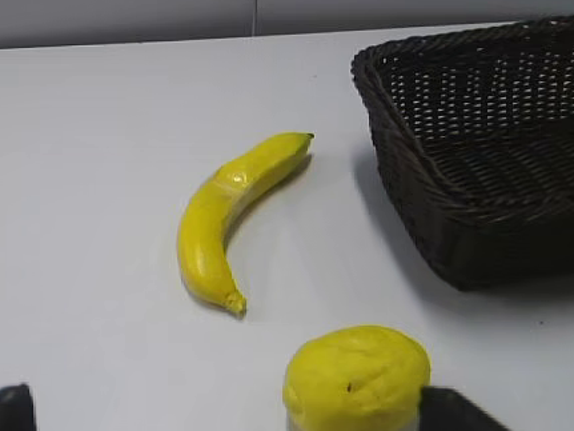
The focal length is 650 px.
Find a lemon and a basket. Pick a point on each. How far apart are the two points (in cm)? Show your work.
Lemon: at (357, 386), depth ≈ 35.5 cm
Basket: at (504, 158), depth ≈ 54.9 cm
Gap in the image plane ≈ 22.4 cm
Depth gap = 54.9 - 35.5 = 19.4 cm
Distance = sqrt(gap in the image plane^2 + depth gap^2) = sqrt(22.4^2 + 19.4^2) = 29.6 cm
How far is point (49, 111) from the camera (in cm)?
64.3
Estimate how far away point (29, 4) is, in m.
0.73
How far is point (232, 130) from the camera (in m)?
0.61
